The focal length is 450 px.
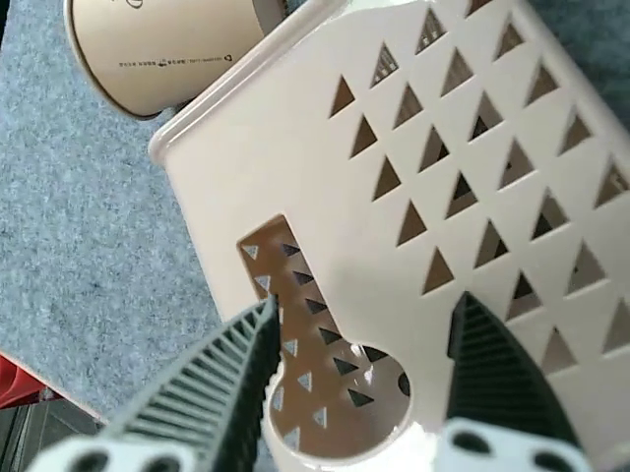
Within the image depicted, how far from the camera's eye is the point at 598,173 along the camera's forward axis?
0.395 ft

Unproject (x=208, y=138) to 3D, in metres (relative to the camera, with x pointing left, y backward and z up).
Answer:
(0.038, -0.173, 0.036)

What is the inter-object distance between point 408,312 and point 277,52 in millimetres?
100

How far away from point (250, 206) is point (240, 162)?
0.056 feet

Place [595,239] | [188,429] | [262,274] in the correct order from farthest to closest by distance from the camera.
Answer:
[262,274] > [595,239] > [188,429]

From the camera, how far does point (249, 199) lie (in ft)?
0.549

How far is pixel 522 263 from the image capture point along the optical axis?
129 millimetres

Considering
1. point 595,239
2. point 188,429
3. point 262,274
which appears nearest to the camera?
point 188,429

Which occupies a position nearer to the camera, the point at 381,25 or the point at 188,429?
the point at 188,429

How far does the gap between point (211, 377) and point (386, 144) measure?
91 mm

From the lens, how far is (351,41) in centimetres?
15.0

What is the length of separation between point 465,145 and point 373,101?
3.3cm

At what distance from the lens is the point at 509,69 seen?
130 mm

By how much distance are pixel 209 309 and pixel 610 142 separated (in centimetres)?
21.0

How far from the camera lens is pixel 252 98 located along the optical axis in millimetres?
165

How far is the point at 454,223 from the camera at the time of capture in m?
0.137

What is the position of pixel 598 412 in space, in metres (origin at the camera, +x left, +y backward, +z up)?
(-0.079, -0.121, -0.049)

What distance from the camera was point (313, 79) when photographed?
156mm

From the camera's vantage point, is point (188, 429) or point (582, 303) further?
point (582, 303)

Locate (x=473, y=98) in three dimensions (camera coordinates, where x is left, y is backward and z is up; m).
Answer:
(-0.050, -0.135, 0.040)

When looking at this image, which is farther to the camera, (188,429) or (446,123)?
(446,123)

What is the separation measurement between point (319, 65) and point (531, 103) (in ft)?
0.225

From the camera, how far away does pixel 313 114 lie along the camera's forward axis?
0.156 meters
